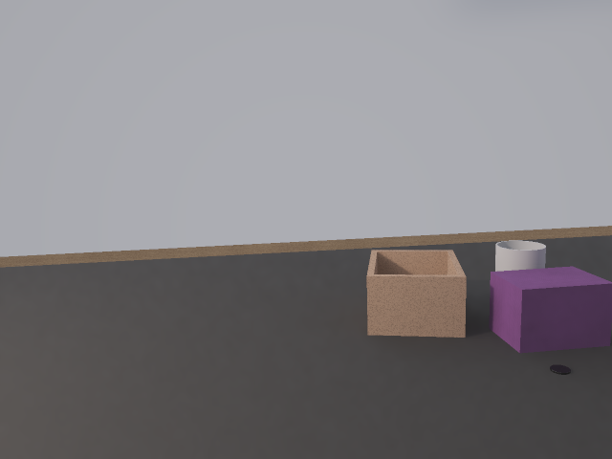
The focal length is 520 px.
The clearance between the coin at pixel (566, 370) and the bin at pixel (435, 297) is 4 inches.
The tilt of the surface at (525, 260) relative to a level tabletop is 90°.
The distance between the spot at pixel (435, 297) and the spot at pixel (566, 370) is 6 inches.
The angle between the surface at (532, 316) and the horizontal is 90°.
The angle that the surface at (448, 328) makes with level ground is 90°.
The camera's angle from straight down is 80°.
